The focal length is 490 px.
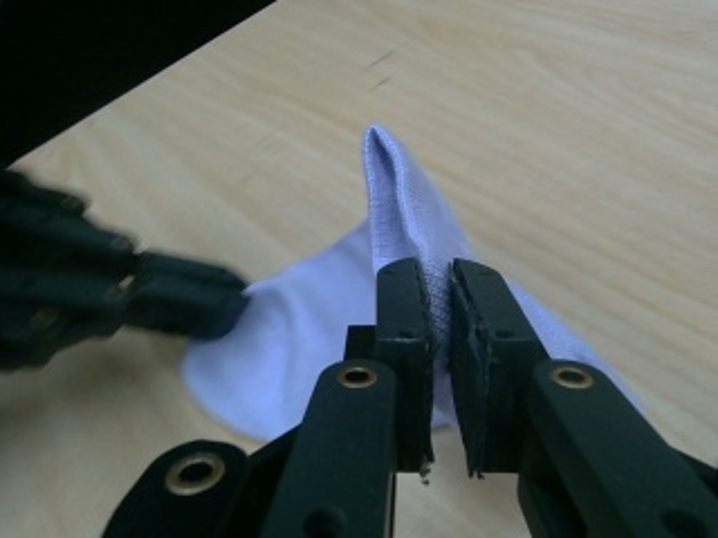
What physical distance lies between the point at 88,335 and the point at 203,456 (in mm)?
124

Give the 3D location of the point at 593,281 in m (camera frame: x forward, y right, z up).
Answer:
(0.175, 0.087, -0.005)

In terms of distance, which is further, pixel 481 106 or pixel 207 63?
pixel 207 63

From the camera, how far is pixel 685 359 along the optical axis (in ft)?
0.49

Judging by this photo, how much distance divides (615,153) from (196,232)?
0.20 metres

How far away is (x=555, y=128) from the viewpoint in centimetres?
22.9

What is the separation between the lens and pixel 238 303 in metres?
0.20

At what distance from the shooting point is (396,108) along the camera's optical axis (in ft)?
0.88

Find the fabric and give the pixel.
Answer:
[400, 211]

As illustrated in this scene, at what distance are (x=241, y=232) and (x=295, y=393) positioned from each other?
0.314 feet

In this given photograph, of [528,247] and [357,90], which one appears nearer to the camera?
[528,247]

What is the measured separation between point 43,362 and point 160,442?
1.93 inches

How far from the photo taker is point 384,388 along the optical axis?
0.07m

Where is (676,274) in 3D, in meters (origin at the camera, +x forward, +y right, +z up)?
(0.168, 0.115, -0.002)

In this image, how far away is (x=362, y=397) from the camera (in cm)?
6.5

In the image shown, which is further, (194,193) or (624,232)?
(194,193)

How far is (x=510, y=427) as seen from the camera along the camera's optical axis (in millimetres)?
76

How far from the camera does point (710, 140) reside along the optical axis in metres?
0.20
